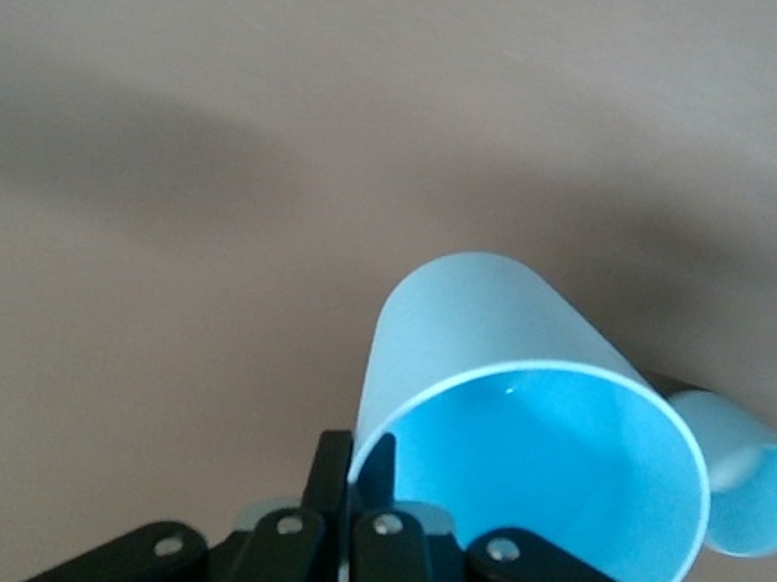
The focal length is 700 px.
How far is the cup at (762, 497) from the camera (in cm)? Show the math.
Real size ≈ 8.7 cm
Edges: (739, 407), (776, 551)
Apparent size = sqrt((776 - 739)^2 + (551 - 407)^2) = 149 px
Depth = focal length * real size / apparent size = 700 * 8.7 / 149 = 40.9 cm
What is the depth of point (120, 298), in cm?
41.6
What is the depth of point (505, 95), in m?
0.399
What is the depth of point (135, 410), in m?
0.439
